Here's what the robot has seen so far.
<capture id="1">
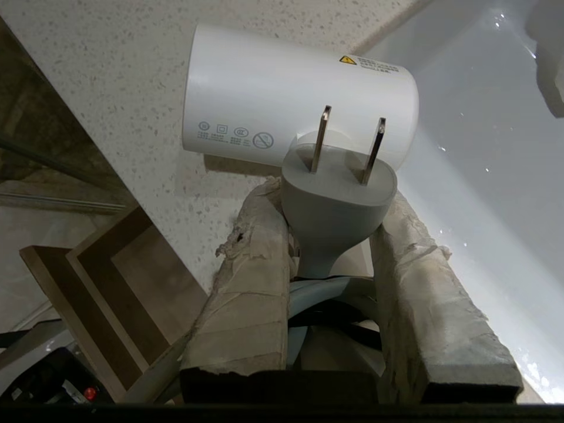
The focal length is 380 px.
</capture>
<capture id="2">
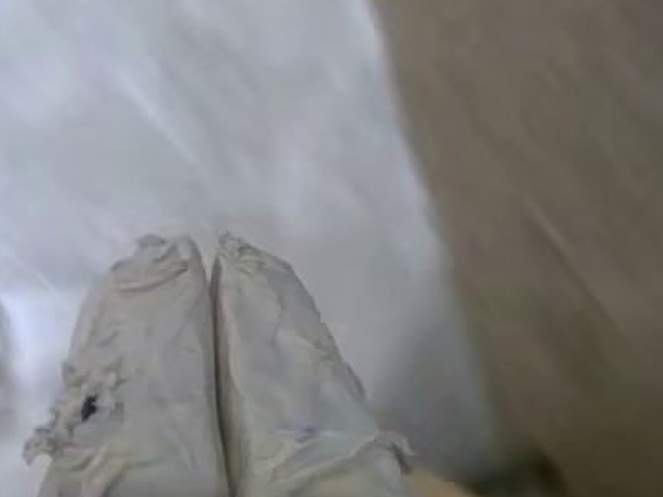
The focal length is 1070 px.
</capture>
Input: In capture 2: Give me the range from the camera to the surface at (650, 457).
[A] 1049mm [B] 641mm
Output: [B]
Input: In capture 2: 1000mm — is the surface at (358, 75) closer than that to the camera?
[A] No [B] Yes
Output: [B]
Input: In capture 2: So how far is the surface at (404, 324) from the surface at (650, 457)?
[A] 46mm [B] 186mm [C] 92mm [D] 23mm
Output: [B]
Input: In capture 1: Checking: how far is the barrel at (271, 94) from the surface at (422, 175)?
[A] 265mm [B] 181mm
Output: [A]
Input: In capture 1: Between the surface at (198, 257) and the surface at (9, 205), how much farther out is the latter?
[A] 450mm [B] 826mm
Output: [B]
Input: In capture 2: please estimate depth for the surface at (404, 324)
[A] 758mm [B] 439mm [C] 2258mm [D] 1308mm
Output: [A]
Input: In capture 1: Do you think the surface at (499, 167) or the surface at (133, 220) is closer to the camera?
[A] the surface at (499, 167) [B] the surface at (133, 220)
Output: [A]
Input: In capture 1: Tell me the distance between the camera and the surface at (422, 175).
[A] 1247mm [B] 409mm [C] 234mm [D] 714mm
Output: [B]
